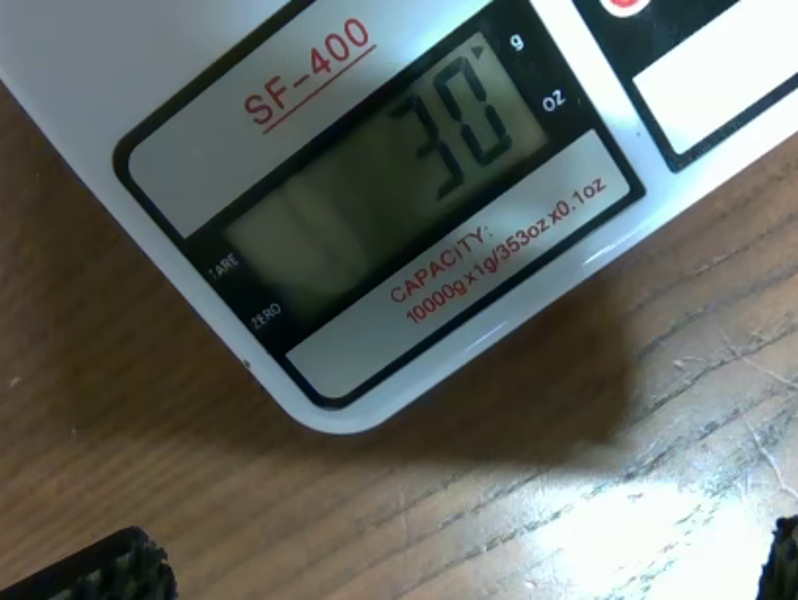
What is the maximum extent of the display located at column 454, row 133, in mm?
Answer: Around 51 mm long.
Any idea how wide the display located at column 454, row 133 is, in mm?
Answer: Around 19 mm across.
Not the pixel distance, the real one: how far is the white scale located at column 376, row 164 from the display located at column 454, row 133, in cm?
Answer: Just about 1.3 cm.
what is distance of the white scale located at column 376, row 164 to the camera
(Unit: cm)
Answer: 10.2 cm or so.
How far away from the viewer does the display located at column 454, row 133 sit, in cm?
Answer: About 10.1 cm.
